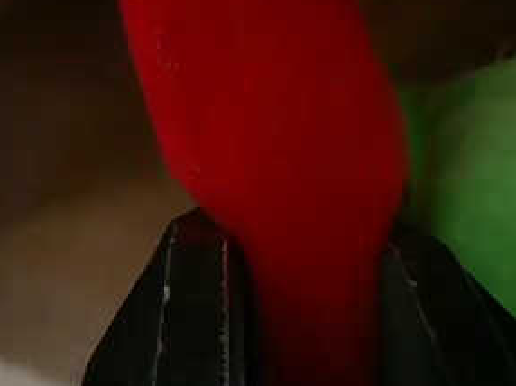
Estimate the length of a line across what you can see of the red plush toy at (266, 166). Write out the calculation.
Actual size ≈ 2.6 cm
Edges: (187, 186), (402, 132)
Size in the image = √((402 − 187)² + (186 − 132)²) = 222 px
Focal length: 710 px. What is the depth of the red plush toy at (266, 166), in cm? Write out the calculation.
Distance = focal length × actual size / size in the image = 710 × 2.6 / 222 = 8.3 cm
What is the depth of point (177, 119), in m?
0.080
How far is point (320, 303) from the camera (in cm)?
7.6
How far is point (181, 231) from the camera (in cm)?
8.0
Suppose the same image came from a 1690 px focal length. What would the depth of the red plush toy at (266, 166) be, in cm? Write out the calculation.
Distance = focal length × actual size / size in the image = 1690 × 2.6 / 222 = 19.8 cm
